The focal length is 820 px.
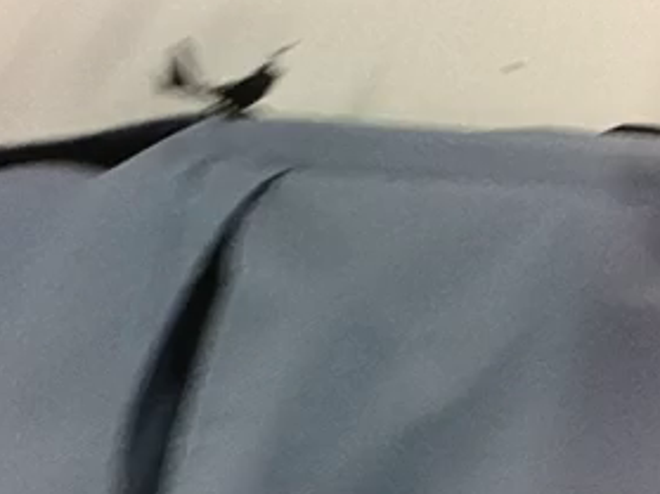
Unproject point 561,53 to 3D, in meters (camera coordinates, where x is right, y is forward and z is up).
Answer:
(0.115, 0.389, 0.098)

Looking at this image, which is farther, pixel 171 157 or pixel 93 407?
pixel 171 157

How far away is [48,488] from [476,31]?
0.31 metres

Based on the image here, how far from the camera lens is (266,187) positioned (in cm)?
23.8

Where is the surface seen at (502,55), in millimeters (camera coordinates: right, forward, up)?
(86, 400, 98)

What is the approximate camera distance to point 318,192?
233 millimetres

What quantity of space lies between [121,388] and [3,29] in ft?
1.49

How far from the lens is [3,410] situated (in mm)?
231

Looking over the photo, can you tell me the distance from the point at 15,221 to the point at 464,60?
0.789 ft

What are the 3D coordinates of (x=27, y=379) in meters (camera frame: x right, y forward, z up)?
(-0.091, 0.232, -0.039)

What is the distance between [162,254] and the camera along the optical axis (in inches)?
9.20

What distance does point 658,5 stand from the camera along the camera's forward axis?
0.39 metres

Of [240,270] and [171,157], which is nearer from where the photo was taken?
[240,270]

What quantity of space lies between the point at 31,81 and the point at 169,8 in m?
0.11

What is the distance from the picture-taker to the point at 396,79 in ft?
1.36

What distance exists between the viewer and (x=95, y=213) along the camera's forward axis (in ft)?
0.82

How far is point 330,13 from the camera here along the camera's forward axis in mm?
456

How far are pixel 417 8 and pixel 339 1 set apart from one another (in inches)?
1.95

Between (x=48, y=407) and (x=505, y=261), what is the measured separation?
0.14 metres

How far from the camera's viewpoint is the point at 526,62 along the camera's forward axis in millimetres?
393
